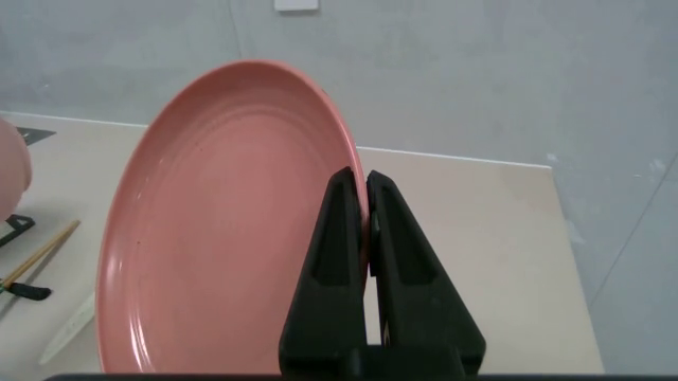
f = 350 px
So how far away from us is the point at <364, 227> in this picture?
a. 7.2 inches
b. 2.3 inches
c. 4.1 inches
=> c
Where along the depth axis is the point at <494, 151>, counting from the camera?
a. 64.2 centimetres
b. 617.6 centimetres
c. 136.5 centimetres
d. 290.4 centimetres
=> a
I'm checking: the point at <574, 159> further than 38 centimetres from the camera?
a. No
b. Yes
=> b
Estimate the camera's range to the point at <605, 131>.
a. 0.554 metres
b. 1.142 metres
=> a
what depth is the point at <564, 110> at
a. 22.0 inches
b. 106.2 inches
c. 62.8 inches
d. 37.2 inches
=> a
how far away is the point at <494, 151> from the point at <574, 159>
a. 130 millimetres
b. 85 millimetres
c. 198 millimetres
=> a
